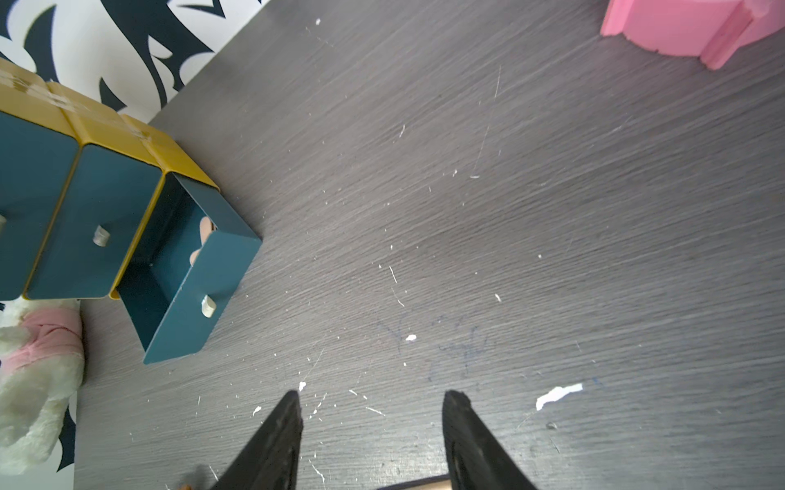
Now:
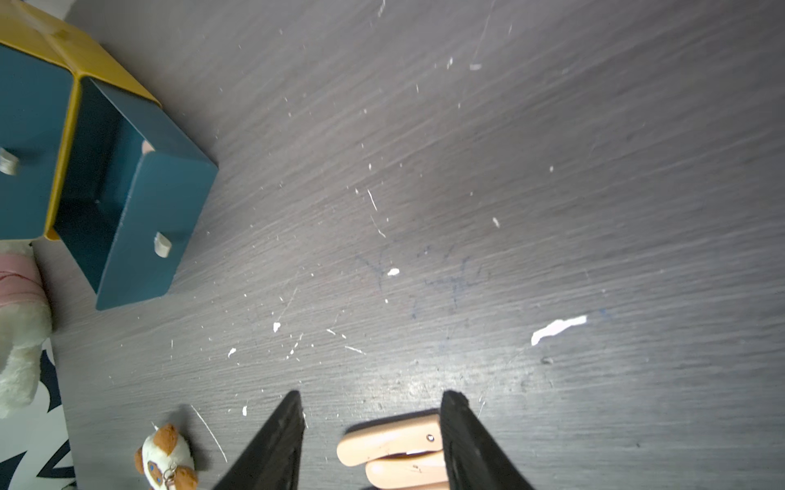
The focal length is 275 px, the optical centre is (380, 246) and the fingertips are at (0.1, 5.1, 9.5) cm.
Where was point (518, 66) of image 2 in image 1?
[507, 179]
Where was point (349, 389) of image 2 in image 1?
[368, 451]
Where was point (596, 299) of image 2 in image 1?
[588, 368]
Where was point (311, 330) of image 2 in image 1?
[334, 391]
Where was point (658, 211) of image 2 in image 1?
[629, 294]
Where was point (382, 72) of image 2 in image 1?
[402, 176]
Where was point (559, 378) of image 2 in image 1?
[564, 443]
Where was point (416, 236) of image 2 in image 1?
[430, 306]
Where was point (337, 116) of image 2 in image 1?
[365, 206]
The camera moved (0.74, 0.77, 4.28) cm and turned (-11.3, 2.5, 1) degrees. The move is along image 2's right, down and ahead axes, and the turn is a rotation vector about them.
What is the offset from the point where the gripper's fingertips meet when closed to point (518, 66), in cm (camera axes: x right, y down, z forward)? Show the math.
Match in image 1: (507, 179)
Lens distortion: small, but non-square pixels can throw off triangulation
Estimated depth ≈ 17.1 cm
Right of the camera ≈ 8.6 cm
Down from the camera ≈ -10.5 cm
From the fingertips = (right, down, depth) - fingertips = (8.6, -10.5, 17.1) - (0.1, 5.1, 9.5) = (8.5, -15.6, 7.6) cm
If I closed now, would that point be between the fingertips? no
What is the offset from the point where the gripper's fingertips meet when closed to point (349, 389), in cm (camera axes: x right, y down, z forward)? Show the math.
Match in image 1: (368, 451)
Lens distortion: small
Corrected for the turn = (368, 451) rotated by (11.3, -2.5, -1) degrees = (361, 377)
Shift in x = 361 - 349 = 12 px
Pixels from centre = 361 - 380 = -19 px
Depth = (focal length × move right - pixels from centre × move ahead) / shift = (275 × 0.74 - (-19) × 4.28) / 12 = (203.5 - (-81.32)) / 12 = 284.82 / 12 = 23.7 cm
Right of the camera ≈ -2.7 cm
Down from the camera ≈ 11.5 cm
From the fingertips = (right, down, depth) - fingertips = (-2.7, 11.5, 23.7) - (0.1, 5.1, 9.5) = (-2.8, 6.4, 14.2) cm
If I closed now, would that point be between the fingertips? no
